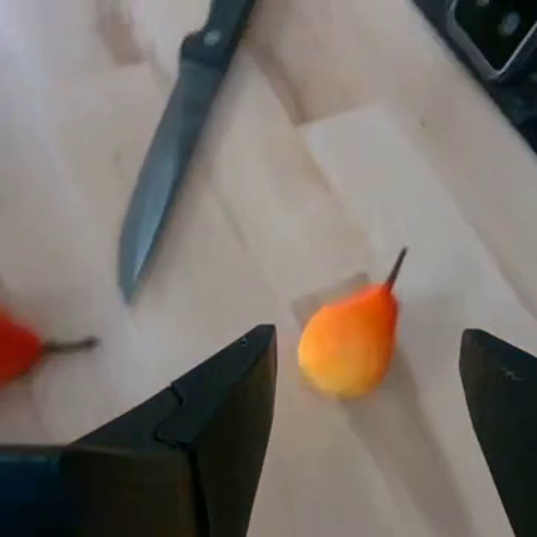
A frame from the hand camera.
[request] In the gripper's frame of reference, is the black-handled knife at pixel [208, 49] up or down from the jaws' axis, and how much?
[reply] It's 7.5 centimeters up.
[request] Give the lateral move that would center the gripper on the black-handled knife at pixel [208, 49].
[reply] 6.1 centimeters to the left, roughly.
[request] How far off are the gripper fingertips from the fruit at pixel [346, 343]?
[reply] About 4.0 centimeters from the fruit at pixel [346, 343].
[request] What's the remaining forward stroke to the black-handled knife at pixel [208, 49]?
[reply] 12.9 centimeters or so.
